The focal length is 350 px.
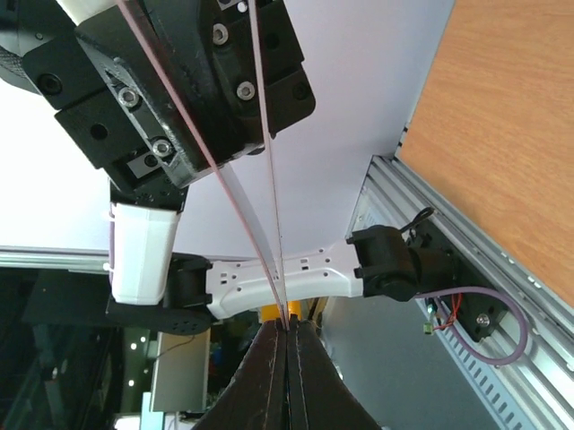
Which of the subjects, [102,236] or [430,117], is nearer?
[430,117]

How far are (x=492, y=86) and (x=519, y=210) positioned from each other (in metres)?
0.168

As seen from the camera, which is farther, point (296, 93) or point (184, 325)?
point (184, 325)

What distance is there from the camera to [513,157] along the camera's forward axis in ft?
1.351

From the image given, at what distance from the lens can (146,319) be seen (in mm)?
407

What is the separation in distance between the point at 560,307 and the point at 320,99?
0.476 metres

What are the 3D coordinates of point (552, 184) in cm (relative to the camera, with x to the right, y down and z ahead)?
(27.9, -2.9, 36.3)

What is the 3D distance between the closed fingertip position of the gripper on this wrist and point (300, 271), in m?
0.345

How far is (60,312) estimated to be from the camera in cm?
75.6

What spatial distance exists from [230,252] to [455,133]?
0.532 meters

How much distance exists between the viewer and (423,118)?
0.585 m

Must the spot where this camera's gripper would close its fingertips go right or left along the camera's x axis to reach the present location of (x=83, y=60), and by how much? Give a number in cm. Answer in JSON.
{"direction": "left", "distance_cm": 7.3}

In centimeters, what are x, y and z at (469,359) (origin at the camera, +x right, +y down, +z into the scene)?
(23.6, 18.8, 44.6)

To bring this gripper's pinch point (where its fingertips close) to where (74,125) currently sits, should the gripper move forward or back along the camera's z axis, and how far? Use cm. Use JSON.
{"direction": "forward", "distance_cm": 4.3}

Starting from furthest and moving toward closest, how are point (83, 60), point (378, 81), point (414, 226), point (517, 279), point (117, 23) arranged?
point (378, 81) > point (414, 226) > point (517, 279) > point (83, 60) > point (117, 23)

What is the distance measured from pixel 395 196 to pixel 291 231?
0.869ft

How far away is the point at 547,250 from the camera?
0.364 m

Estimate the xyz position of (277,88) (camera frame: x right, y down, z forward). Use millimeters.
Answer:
(-3, -53, 150)

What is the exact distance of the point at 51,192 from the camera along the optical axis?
2.103ft

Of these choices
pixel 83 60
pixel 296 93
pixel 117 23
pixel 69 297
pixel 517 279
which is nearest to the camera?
pixel 117 23

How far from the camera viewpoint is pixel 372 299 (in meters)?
0.696

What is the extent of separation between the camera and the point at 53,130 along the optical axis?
57.9 cm

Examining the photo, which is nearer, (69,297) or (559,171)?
(559,171)

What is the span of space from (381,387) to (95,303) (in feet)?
2.044

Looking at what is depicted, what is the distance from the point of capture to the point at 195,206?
2.415 ft

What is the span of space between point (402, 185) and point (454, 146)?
0.134 meters

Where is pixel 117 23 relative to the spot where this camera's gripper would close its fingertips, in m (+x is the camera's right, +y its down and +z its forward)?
(-0.051, -0.090, 0.009)
